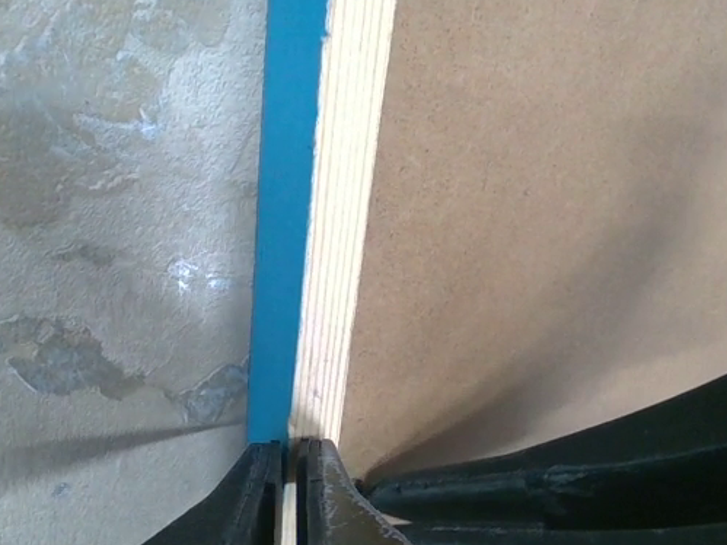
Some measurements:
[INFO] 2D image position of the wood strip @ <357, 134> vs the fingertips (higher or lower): higher
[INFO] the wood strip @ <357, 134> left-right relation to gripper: right
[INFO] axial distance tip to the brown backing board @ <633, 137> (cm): 8.9
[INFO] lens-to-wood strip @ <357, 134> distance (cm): 13.3
